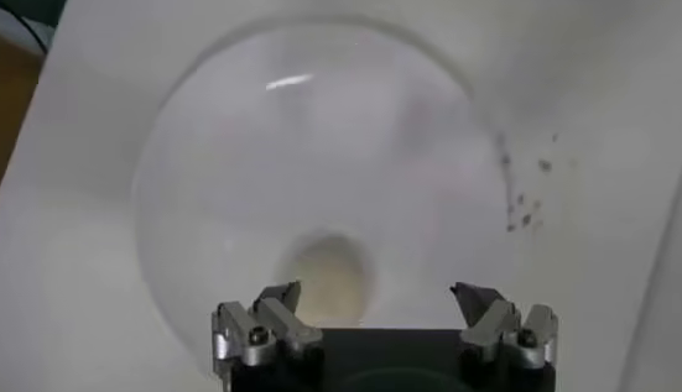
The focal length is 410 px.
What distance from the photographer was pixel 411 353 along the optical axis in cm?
14.6

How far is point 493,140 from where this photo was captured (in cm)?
36.3

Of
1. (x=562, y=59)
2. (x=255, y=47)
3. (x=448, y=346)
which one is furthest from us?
(x=562, y=59)

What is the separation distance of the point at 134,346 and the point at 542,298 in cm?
37.2

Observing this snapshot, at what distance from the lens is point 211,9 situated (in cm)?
35.5

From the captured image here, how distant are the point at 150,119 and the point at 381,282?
24.4 cm

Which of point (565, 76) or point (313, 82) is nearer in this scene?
point (313, 82)

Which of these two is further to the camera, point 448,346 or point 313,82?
point 313,82

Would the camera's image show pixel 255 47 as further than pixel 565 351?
No

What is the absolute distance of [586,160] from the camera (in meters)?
0.389

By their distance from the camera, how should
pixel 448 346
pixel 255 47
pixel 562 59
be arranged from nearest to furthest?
pixel 448 346 < pixel 255 47 < pixel 562 59

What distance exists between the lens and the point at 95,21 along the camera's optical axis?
344mm

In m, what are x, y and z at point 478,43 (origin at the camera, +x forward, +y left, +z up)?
(0.377, -0.129, 0.142)

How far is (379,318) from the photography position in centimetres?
37.0

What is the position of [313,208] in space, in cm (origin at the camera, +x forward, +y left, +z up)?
(36.2, 2.3, -1.1)

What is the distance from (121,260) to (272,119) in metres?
0.172

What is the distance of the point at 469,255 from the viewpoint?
37.2cm

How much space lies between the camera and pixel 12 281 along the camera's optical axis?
339 millimetres

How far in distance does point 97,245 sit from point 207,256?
0.295ft

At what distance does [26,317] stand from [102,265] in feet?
0.230

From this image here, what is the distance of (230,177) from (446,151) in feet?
0.624

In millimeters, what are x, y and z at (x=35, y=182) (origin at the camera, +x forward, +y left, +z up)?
(340, 246, 11)

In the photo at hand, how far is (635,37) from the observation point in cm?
39.1
